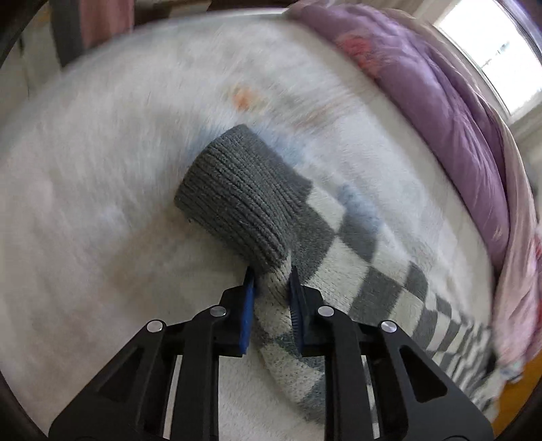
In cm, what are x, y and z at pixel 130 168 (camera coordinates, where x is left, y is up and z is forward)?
(12.5, 4.5, 15.0)

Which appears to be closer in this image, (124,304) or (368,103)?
(124,304)

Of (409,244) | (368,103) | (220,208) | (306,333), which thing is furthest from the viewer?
(368,103)

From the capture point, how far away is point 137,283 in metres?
0.13

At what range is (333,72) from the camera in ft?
0.92

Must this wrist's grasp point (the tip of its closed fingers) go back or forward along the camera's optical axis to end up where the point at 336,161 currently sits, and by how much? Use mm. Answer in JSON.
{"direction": "forward", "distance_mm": 87}

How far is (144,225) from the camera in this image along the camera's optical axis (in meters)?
0.14

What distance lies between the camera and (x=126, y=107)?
16.2 centimetres

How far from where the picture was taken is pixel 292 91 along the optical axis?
0.23 m

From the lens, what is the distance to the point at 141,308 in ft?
0.41

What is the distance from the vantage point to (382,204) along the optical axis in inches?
8.67

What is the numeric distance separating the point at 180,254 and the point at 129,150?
111mm

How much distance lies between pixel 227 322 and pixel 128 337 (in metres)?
0.12

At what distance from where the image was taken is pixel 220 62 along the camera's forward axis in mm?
215

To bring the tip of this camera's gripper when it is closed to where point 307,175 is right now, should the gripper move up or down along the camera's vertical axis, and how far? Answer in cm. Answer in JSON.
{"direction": "up", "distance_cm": 7.7}

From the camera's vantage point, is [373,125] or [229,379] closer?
[229,379]

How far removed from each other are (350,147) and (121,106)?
276 millimetres

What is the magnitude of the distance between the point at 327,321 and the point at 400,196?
235 mm

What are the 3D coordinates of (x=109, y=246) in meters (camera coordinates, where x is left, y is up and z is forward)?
(0.130, -0.022, 0.129)

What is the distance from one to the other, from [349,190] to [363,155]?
67mm

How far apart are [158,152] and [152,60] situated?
175 mm

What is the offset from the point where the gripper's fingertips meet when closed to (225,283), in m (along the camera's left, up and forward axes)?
(0.034, -0.013, 0.016)

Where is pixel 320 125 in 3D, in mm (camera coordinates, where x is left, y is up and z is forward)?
(-59, 113, 228)

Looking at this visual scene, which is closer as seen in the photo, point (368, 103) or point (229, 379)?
point (229, 379)

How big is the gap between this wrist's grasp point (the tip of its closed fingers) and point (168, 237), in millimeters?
84

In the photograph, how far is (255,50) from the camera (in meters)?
0.24

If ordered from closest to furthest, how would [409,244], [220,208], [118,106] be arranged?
[220,208], [118,106], [409,244]
